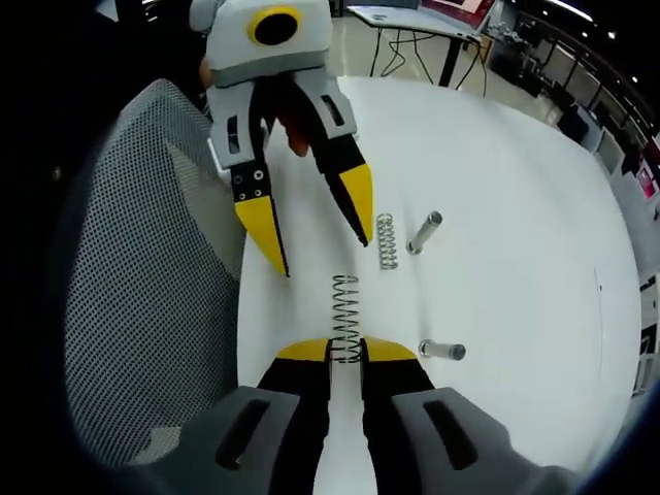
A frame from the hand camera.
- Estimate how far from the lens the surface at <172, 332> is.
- 13.6 centimetres.
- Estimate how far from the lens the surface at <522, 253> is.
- 19.9 centimetres.
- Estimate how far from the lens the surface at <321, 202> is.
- 22.7 centimetres.
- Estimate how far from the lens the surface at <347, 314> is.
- 17.9 centimetres.
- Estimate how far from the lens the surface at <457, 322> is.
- 17.2 centimetres.
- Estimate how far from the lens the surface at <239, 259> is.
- 22.6 centimetres.
